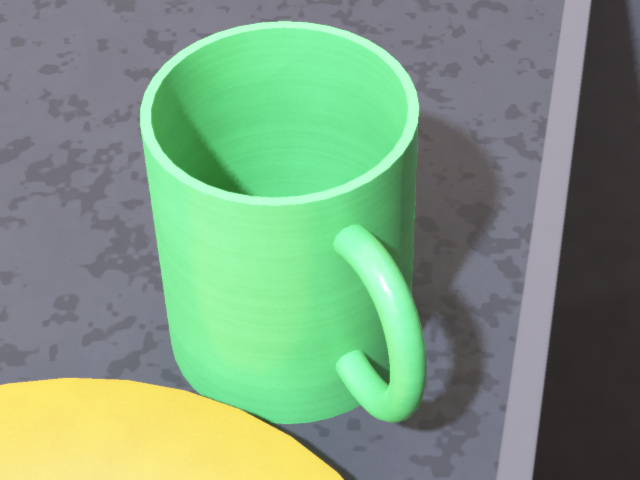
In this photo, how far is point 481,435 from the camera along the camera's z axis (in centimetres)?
45.2

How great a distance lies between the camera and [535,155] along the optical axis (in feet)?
1.768

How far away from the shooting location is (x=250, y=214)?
0.392 meters

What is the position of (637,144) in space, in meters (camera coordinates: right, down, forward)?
(0.066, -0.020, 0.310)

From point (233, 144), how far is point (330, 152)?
0.031 metres

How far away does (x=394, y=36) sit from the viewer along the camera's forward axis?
58.8 cm

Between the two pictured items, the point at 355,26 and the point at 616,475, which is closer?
the point at 616,475

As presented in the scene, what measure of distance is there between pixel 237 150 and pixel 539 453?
0.144m

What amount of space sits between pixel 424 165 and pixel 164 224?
14.4 cm

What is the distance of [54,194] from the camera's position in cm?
52.9

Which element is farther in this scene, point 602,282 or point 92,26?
point 92,26

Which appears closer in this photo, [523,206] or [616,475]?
[616,475]

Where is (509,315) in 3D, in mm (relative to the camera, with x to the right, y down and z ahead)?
(62, 25, 486)

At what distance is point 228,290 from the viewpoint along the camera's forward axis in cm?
41.7

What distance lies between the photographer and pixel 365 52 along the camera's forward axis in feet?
1.426

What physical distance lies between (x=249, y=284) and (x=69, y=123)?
0.562ft

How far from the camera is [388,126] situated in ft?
1.458
